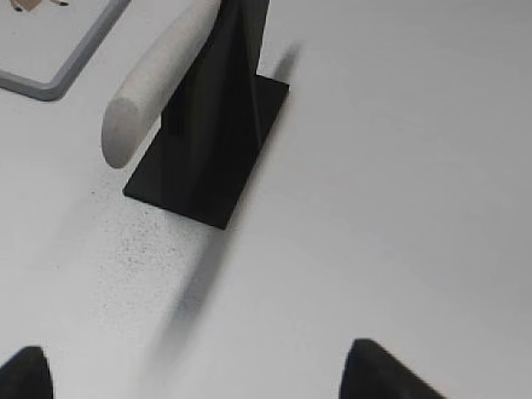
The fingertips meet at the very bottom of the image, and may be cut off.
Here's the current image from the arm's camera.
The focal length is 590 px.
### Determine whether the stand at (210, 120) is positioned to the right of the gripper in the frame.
Yes.

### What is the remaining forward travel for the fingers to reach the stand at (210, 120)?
28.6 centimeters.

